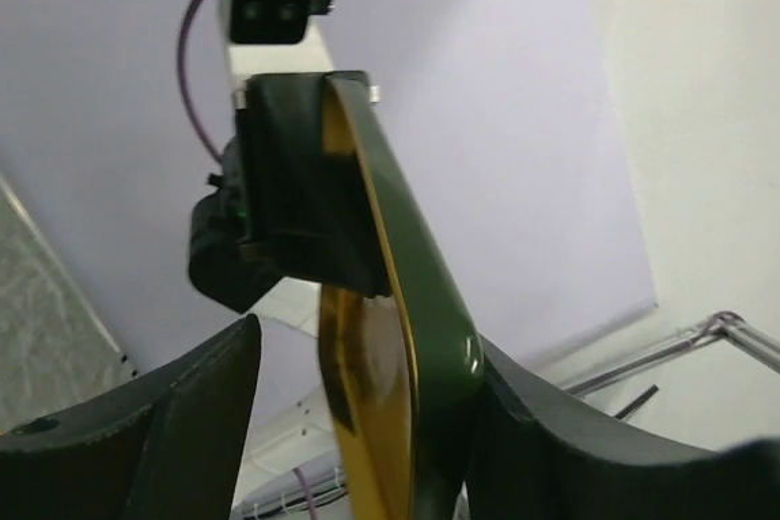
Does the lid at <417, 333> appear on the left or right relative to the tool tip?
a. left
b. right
b.
